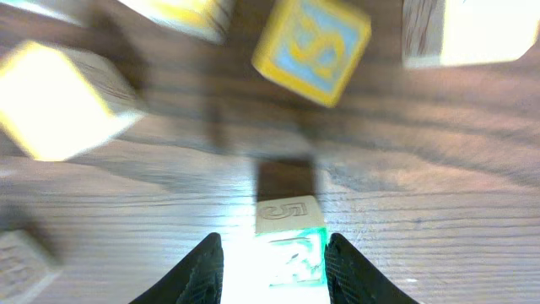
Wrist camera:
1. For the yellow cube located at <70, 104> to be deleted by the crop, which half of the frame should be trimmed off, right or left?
left
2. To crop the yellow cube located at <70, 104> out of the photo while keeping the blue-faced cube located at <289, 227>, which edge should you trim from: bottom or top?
top
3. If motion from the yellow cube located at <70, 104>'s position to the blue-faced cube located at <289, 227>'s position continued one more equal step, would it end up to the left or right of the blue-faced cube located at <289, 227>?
right
